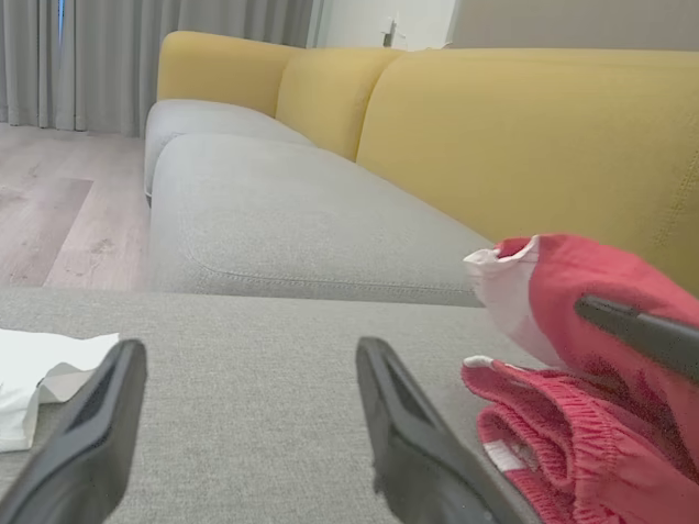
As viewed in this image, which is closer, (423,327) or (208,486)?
(208,486)

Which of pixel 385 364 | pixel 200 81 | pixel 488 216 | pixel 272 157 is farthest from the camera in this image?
pixel 200 81

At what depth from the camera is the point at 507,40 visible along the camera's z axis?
5.474 ft

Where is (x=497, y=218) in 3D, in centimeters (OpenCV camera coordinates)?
(26.3, -7.7, 105.6)

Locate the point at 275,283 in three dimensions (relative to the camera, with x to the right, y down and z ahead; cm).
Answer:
(-8.9, 2.6, 64.4)

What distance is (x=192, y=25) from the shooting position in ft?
11.104

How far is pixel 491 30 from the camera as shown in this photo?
68.83 inches

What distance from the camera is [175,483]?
0.228 metres

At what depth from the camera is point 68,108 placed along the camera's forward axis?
10.743ft

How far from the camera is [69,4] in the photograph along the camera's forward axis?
10.229 ft

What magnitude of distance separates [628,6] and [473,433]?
126.6 centimetres

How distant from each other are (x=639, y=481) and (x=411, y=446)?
0.205m

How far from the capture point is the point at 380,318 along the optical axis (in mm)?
473

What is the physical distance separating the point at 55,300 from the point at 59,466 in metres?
0.368

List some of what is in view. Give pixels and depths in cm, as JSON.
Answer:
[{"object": "yellow backrest", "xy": [599, 124], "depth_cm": 87.6}, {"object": "elastic waistband", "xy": [567, 443], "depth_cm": 26.0}]

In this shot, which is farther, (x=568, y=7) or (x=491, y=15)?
(x=491, y=15)

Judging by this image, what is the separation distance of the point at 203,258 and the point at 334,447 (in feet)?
1.400

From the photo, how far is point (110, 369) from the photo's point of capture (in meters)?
0.087
